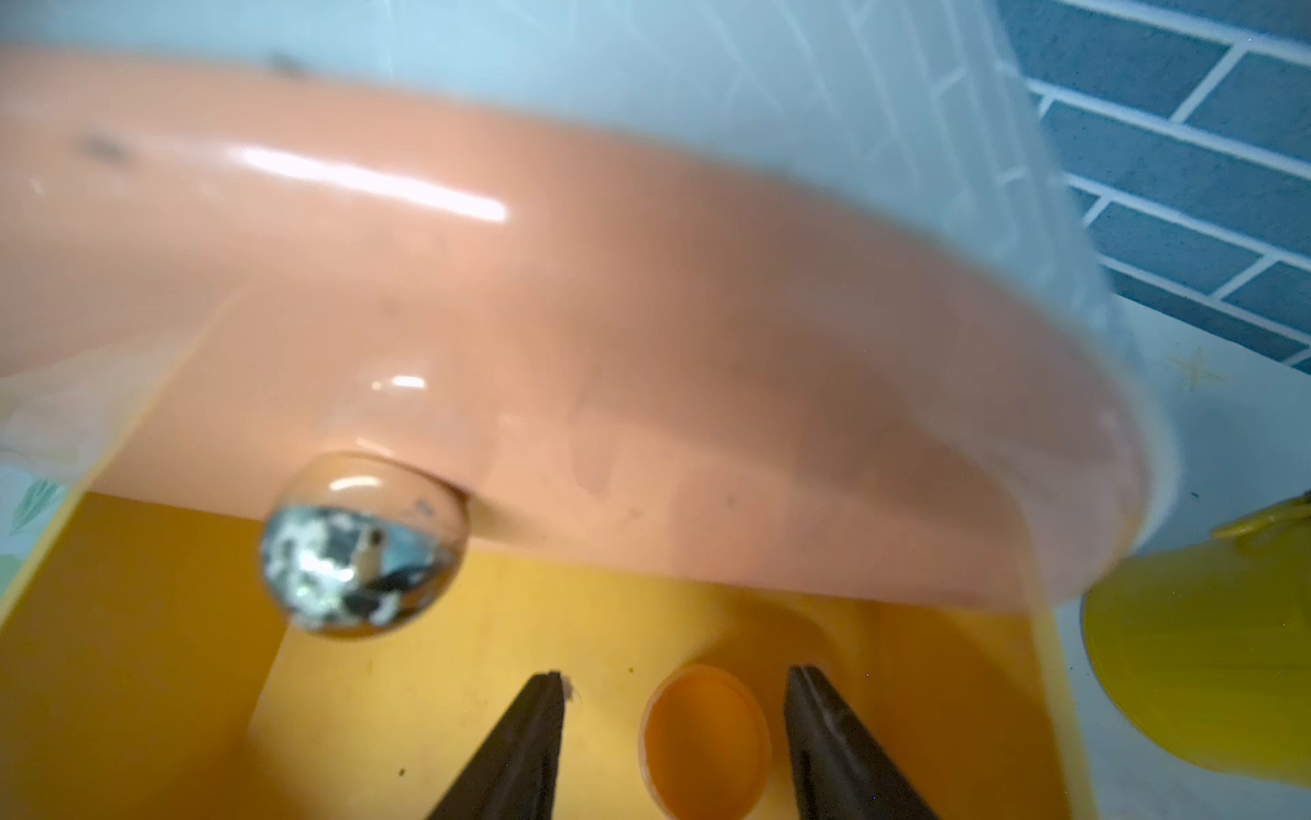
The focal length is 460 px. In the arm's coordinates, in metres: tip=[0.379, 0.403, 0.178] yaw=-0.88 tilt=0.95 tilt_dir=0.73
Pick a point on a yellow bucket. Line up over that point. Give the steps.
Yellow bucket: pixel (1199, 616)
Going straight down, the gripper lands at: (674, 687)
Gap right in the image ≈ 0.216 m
Gap up in the image ≈ 0.025 m
Image right, in the arm's axes = (cos(yaw), sin(yaw)) = (cos(-0.88), sin(-0.88)) = (0.637, -0.771)
Image up, in the arm's axes = (-sin(yaw), cos(yaw)) = (0.771, 0.637)
Move = gap right × image right + gap up × image up = 0.216 × (0.637, -0.771) + 0.025 × (0.771, 0.637) = (0.157, -0.151) m
New position = tip + move = (0.379, 0.403) + (0.157, -0.151) = (0.536, 0.252) m
Distance to move = √(0.157² + (-0.151)²) = 0.218 m
Lined up to begin with (within 0.02 m)? 0.218 ≥ 0.02, so no
